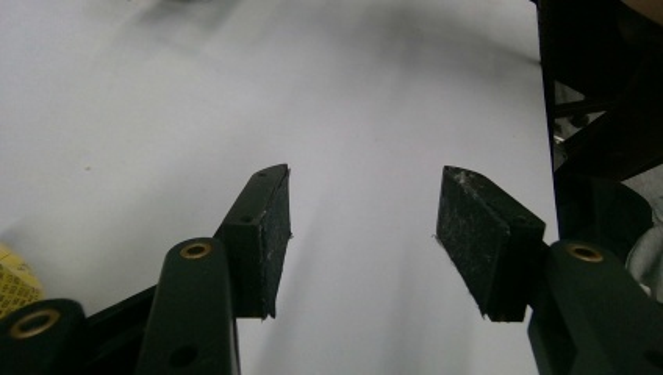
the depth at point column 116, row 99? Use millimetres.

191

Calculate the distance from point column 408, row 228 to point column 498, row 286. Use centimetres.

12.6

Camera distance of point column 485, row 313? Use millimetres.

80

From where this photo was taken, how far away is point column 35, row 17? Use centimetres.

20.1

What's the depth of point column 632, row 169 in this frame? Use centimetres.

39.8

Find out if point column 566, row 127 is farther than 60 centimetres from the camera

yes

